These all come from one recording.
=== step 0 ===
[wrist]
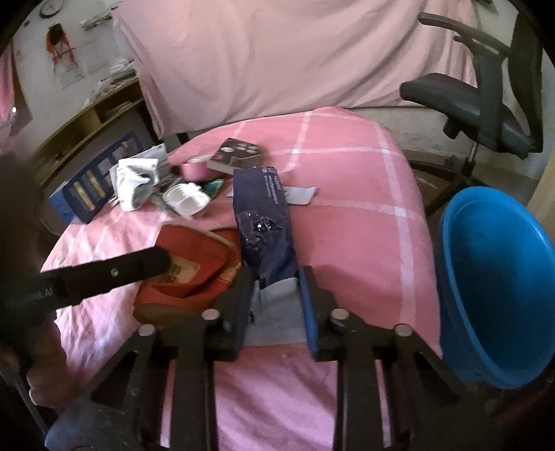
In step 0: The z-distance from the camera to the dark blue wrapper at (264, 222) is 5 inches.
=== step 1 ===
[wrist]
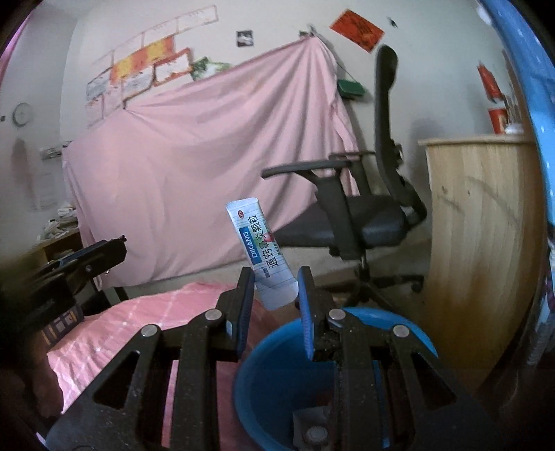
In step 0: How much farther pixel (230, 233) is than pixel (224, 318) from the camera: 3 inches.
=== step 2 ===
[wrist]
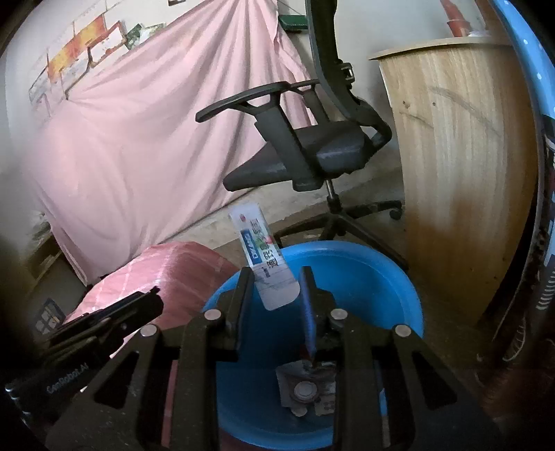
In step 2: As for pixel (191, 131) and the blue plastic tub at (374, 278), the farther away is pixel (191, 131).
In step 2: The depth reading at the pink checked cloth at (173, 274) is 12 inches.
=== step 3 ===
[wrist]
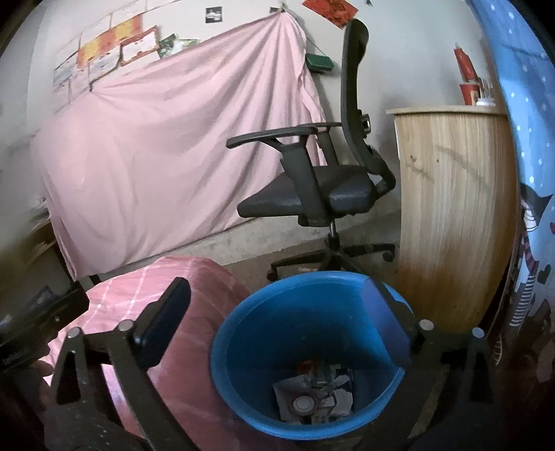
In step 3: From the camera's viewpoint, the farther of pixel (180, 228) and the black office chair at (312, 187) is pixel (180, 228).
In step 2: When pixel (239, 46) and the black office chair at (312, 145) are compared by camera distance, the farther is pixel (239, 46).
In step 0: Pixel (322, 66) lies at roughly 30 inches from the camera.
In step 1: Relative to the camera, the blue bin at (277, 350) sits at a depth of 11 inches.
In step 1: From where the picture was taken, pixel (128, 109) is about 38 inches away.
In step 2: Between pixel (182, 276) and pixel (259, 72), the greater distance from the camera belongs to pixel (259, 72).
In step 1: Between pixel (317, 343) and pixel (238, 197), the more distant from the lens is pixel (238, 197).
